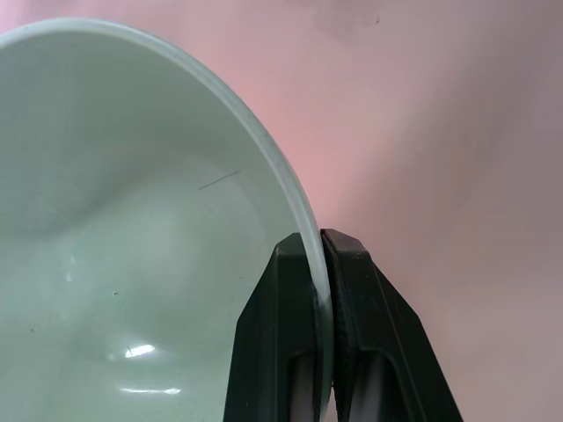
Would you say the surface at (412, 111) is behind the surface at (134, 270), depth-wise, from the camera's view? Return a boolean.
=> true
Determine the distance from the surface at (18, 273) to the surface at (412, 111). I need it in inches.
=> Estimated: 7.8 in.
How far apart, point to point, are the surface at (467, 182) and the surface at (170, 214), in inches?
=> I get 5.7 in.
Is the gap between the camera and the surface at (464, 158) smaller than 20 in? Return a boolean.
=> true
What's the camera's distance to the surface at (170, 214), in inches?
=> About 4.9 in from the camera.
Between the surface at (464, 158) and the surface at (343, 362), how far is it, in inches?
=> I get 5.9 in.
